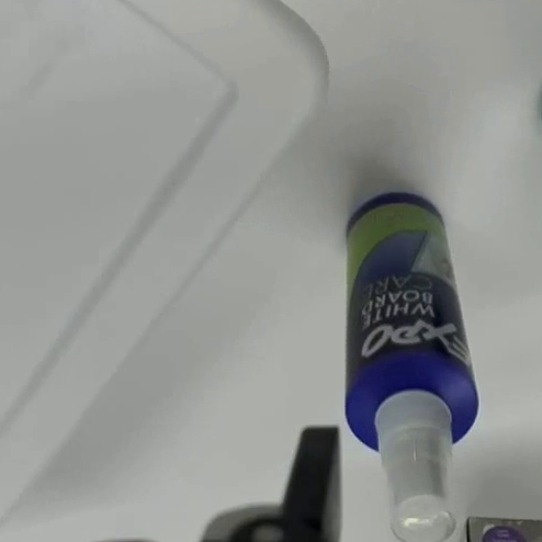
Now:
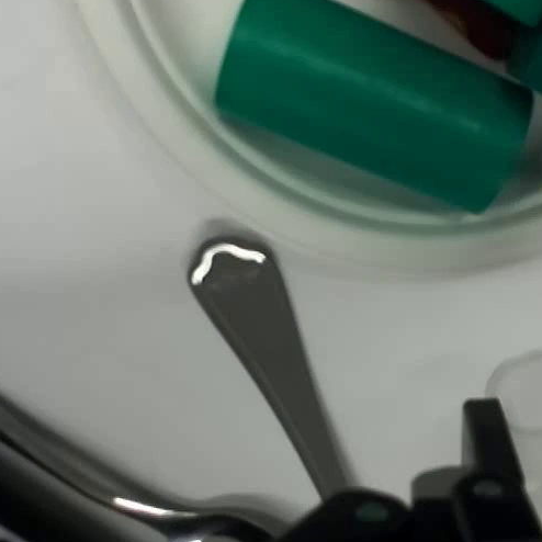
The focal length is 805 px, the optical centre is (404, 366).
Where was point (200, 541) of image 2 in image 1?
out of view
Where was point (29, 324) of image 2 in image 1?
out of view
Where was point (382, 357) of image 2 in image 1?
out of view
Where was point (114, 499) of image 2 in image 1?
out of view
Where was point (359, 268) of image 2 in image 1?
out of view
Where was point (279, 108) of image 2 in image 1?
out of view
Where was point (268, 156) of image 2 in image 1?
out of view
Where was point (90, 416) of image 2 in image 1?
out of view
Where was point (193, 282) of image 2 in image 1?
out of view
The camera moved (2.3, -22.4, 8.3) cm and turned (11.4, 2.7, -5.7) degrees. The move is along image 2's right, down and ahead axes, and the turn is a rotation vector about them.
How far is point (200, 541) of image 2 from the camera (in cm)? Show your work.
Match in image 1: out of view, so can't triangulate
Estimated depth ≈ 22.2 cm
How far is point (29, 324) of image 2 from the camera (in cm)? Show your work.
Match in image 1: out of view, so can't triangulate
Estimated depth ≈ 19.8 cm
